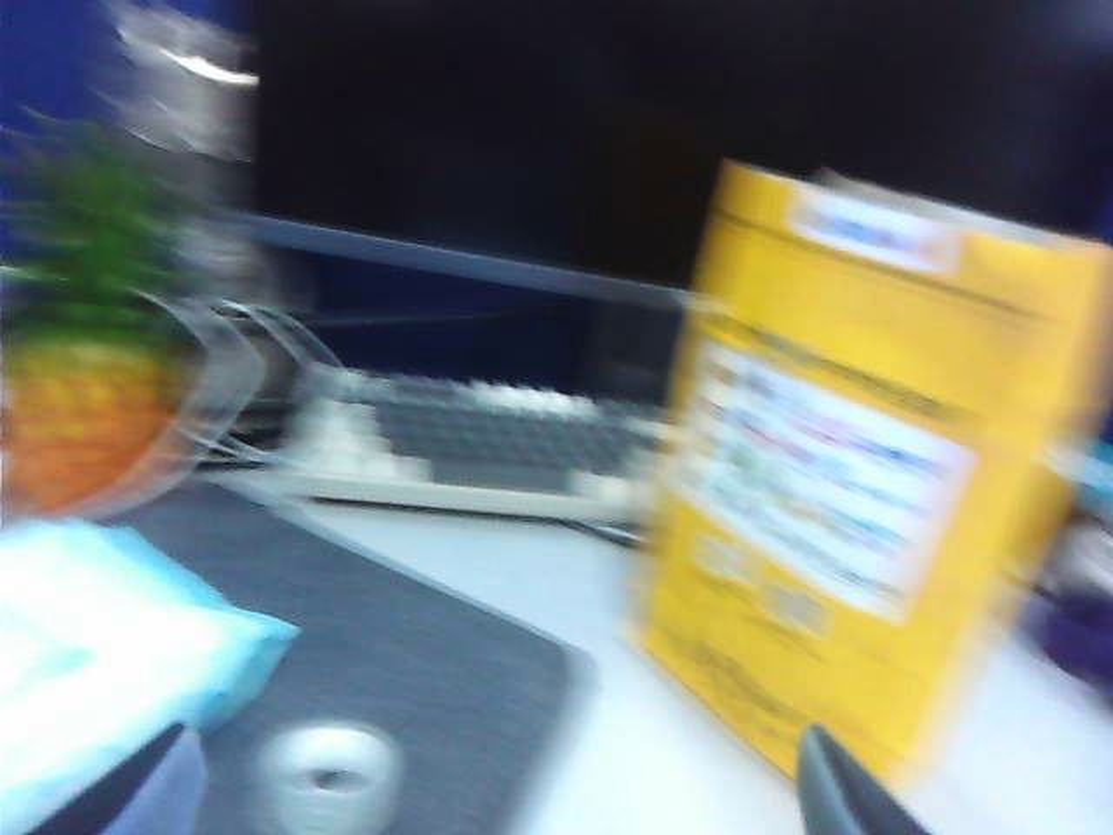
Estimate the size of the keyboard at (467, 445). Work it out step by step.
Physical size ~ 27.0 cm
Opposite edges: (290, 429), (653, 462)
Size in pixels = sqrt((653 - 290)**2 + (462 - 429)**2) = 364 px
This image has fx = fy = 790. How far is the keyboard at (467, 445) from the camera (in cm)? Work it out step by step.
Distance = focal length * physical size / size in pixels = 790 * 27.0 / 364 = 58.6 cm
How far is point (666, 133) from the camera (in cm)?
50.0
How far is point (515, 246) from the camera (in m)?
0.514
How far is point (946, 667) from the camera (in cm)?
34.9
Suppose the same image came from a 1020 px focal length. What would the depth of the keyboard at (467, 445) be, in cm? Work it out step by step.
Distance = focal length * physical size / size in pixels = 1020 * 27.0 / 364 = 75.7 cm
